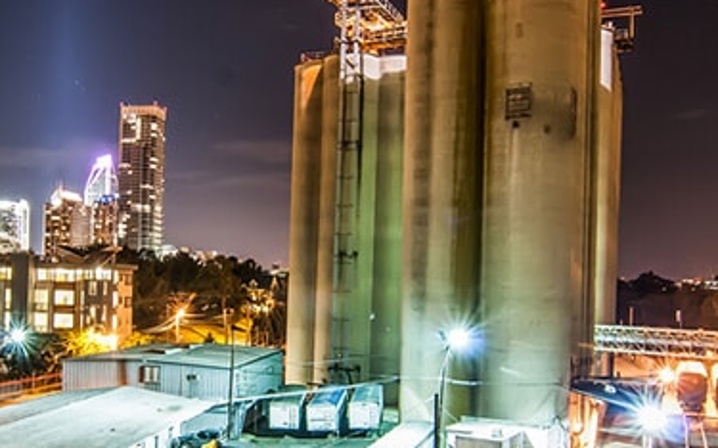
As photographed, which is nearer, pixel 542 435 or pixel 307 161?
pixel 542 435

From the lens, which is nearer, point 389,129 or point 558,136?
point 558,136

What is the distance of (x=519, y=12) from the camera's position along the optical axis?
4332 cm

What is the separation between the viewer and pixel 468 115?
149 feet

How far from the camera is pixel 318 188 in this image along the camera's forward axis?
5896 centimetres

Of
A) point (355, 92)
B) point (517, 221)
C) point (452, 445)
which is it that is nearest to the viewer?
point (452, 445)

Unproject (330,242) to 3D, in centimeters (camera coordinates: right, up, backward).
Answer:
(-208, -127, -5568)

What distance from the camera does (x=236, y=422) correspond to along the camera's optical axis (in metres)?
43.7

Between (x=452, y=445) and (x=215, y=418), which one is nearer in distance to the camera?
(x=452, y=445)

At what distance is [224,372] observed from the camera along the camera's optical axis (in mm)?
45887

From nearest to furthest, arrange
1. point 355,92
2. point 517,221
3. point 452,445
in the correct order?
point 452,445 < point 517,221 < point 355,92

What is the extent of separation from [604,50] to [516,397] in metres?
27.8

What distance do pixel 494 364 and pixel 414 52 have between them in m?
17.8

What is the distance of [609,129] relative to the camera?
6021 cm

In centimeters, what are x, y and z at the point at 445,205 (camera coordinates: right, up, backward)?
(448, 93, -4512)

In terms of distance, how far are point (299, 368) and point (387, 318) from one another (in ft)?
24.4

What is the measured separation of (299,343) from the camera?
56.9 m

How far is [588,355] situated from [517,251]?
11.6 meters

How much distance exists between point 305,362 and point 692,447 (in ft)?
78.4

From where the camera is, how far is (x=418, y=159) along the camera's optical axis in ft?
152

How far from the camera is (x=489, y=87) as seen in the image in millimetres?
44623

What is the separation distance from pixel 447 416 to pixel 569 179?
44.3 ft

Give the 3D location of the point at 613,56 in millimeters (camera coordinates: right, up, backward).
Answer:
(17817, 11851, -62115)
